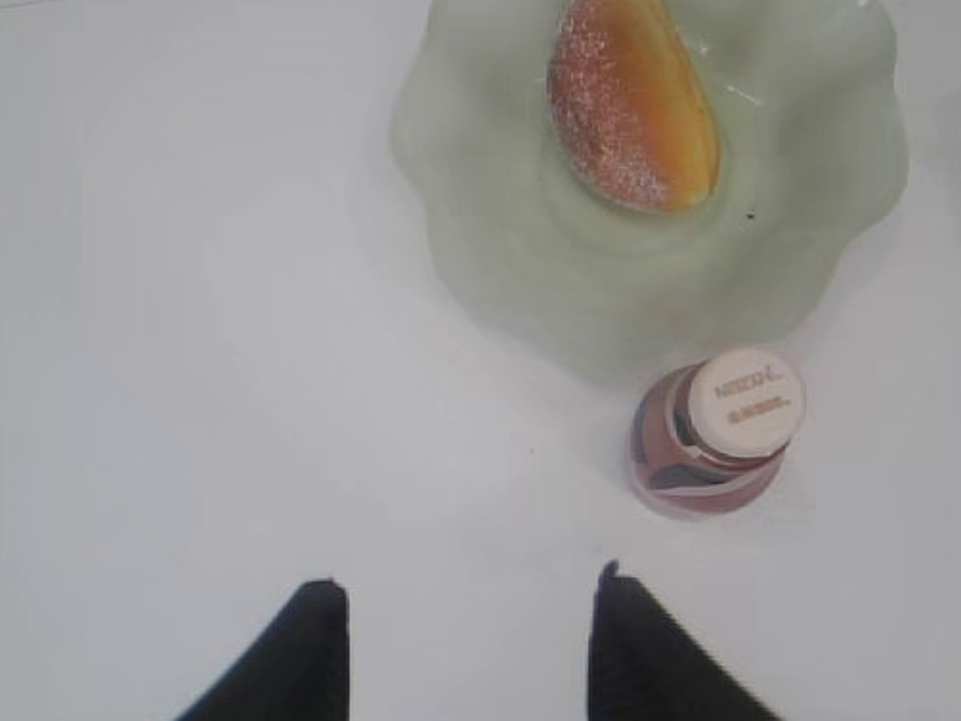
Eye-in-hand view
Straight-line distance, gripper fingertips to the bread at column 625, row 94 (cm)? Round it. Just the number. 33
